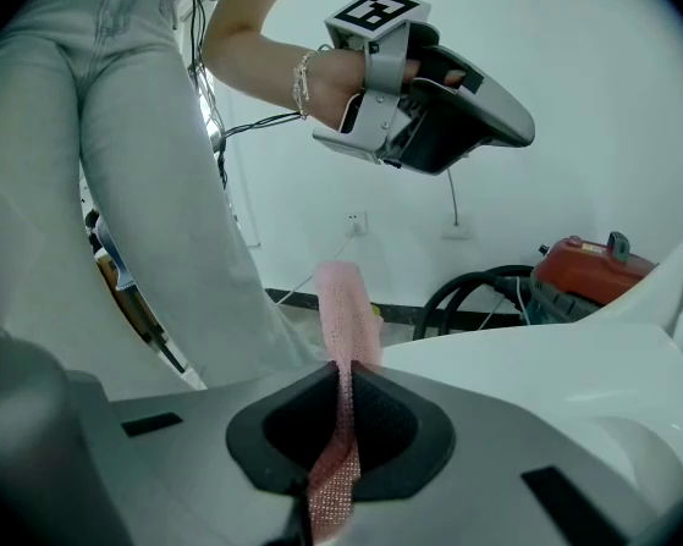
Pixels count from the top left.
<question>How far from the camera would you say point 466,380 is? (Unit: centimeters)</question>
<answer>9.6 centimeters.</answer>
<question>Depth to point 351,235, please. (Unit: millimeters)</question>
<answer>681 millimeters.</answer>
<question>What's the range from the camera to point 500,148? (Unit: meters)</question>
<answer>0.378 meters.</answer>
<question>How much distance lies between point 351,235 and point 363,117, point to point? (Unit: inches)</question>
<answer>22.1 inches.</answer>
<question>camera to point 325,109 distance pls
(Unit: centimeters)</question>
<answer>13.3 centimeters.</answer>
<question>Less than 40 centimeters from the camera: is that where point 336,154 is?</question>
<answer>No.</answer>
